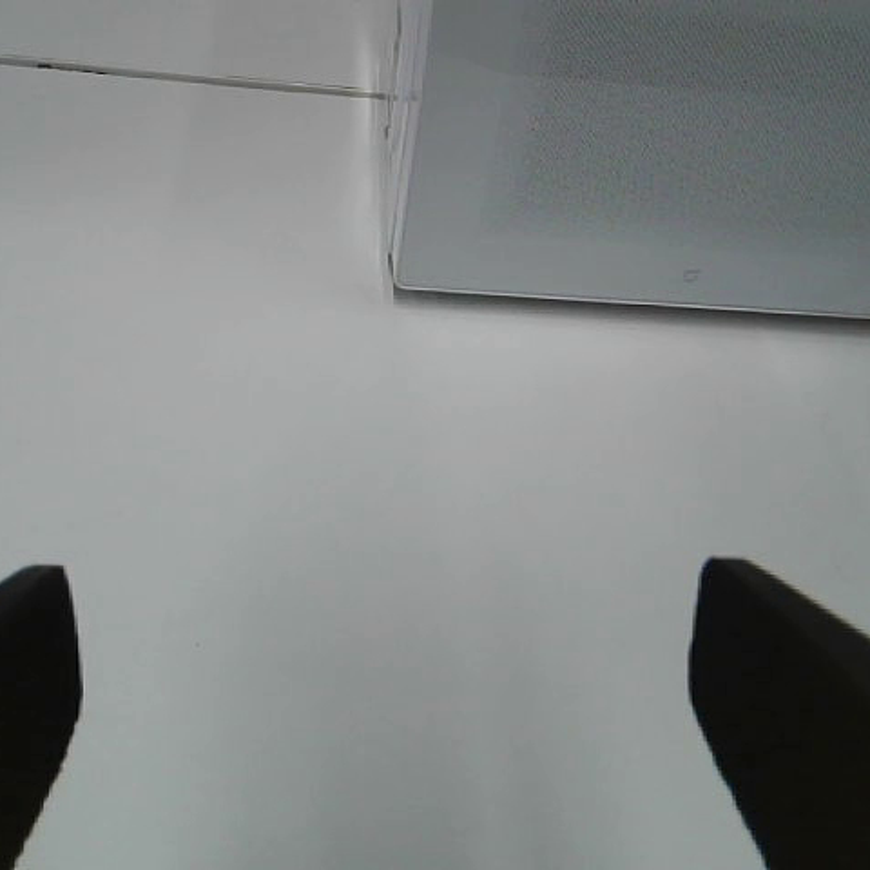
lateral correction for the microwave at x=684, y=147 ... right
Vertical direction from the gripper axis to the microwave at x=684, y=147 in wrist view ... up
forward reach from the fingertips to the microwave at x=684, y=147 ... 329 millimeters
